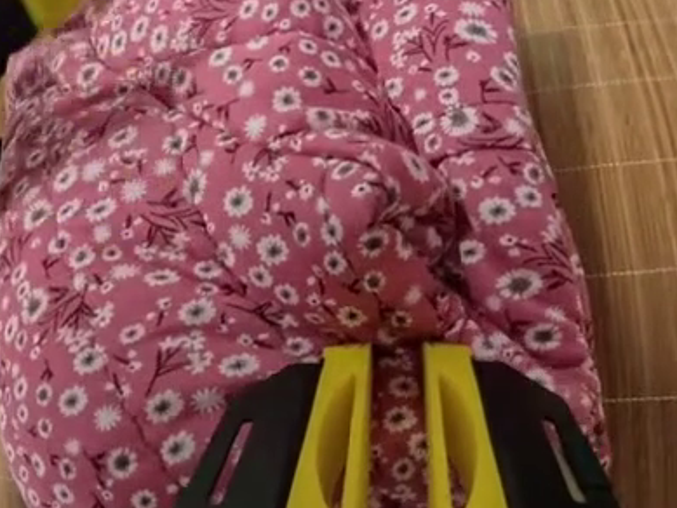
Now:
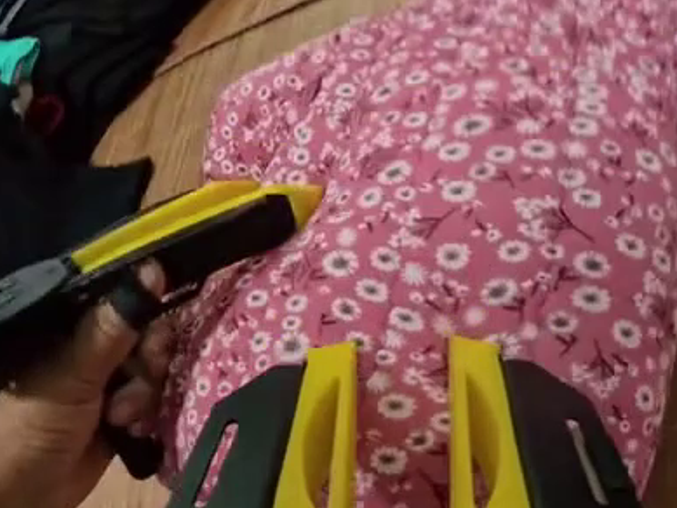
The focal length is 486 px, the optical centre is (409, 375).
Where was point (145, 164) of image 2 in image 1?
[0, 145]
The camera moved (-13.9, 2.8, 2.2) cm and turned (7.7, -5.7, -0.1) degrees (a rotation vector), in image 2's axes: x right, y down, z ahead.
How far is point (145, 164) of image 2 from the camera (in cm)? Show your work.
In image 1: (0, 145)
Lens distortion: too large to triangulate
Depth ≈ 47.7 cm
